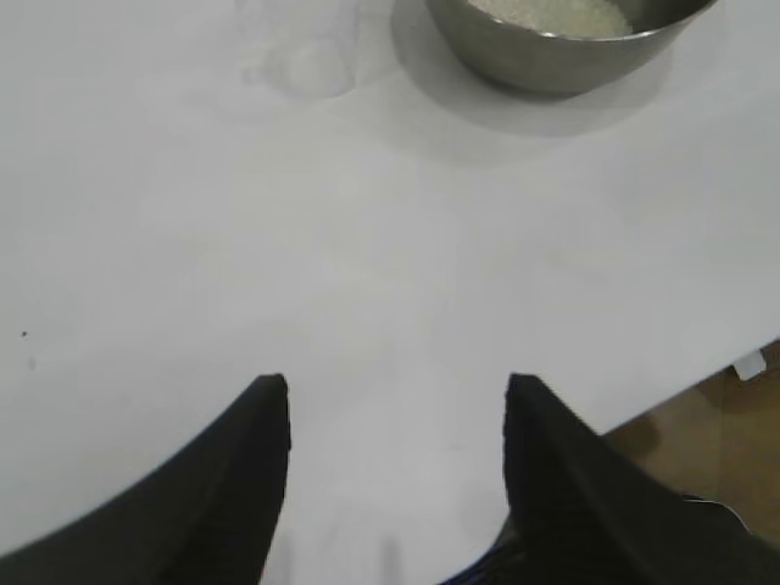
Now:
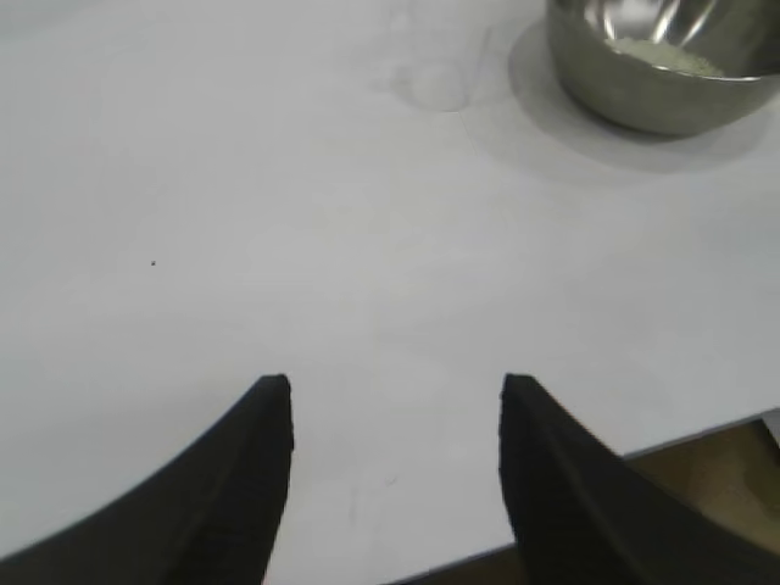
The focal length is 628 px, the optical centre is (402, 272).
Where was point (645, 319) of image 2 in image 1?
[562, 308]
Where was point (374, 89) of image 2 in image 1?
[246, 81]
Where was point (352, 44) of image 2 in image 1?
[213, 27]
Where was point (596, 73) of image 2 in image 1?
[483, 41]
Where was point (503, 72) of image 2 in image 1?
[387, 40]
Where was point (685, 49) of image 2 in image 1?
out of view
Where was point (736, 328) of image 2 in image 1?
[653, 301]
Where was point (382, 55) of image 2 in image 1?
[249, 37]
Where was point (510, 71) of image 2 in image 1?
[393, 37]
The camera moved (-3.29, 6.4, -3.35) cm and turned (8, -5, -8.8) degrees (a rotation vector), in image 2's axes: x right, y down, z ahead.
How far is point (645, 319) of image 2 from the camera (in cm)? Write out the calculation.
Same point in image 1: (562, 308)
Lens distortion: small
Corrected for the turn = (562, 308) rotated by (-8, 5, 8.8) degrees = (611, 429)
Parallax in y = 429 - 319 = 110 px
Pixels from centre = 429 - 272 = 157 px
Depth = (focal length × move down - pixels from centre × move ahead) / parallax = (628 × 6.4 - 157 × (-3.35)) / 110 = (4019.2 - (-525.95)) / 110 = 4545.15 / 110 = 41.3 cm
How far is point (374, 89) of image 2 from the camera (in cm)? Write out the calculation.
Same point in image 1: (246, 81)
Lens distortion: small
Corrected for the turn = (246, 81) rotated by (-8, 5, 8.8) degrees = (330, 159)
Parallax in y = 159 - 89 = 70 px
Pixels from centre = 159 - 272 = -113 px
Depth = (focal length × move down - pixels from centre × move ahead) / parallax = (628 × 6.4 - (-113) × (-3.35)) / 70 = (4019.2 - 378.55) / 70 = 3640.65 / 70 = 52.0 cm
